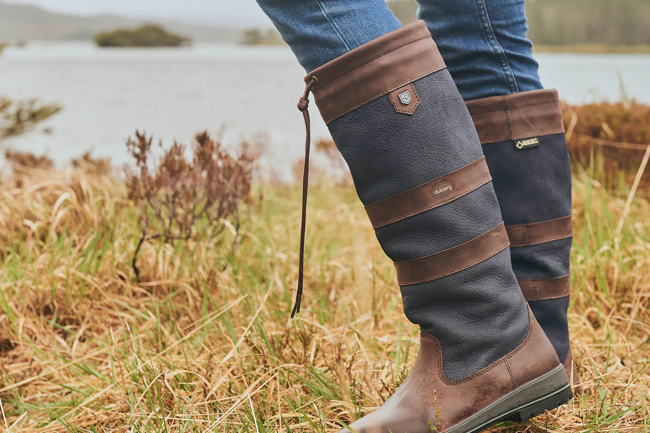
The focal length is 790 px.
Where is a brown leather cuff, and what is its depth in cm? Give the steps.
Position in the image: (375, 70)
Edge pixels: (314, 99), (434, 42)
Size in the image = sqrt((434 - 314)**2 + (99 - 42)**2) = 133 px
Physical size ~ 14.0 cm
Distance from the camera = focal length * physical size / size in the image = 790 * 14.0 / 133 = 83.2 cm
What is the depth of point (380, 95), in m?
0.830
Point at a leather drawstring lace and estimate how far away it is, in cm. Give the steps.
Position in the image: (305, 183)
Edge pixels: (296, 313), (314, 77)
Size in the image = sqrt((314 - 296)**2 + (313 - 77)**2) = 237 px
Physical size ~ 26.2 cm
Distance from the camera = focal length * physical size / size in the image = 790 * 26.2 / 237 = 87.3 cm
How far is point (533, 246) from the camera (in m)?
0.997
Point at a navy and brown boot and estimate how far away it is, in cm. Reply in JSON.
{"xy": [433, 249], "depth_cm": 85.1}
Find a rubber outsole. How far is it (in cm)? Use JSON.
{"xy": [489, 415], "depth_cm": 87.0}
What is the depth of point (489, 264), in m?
0.867
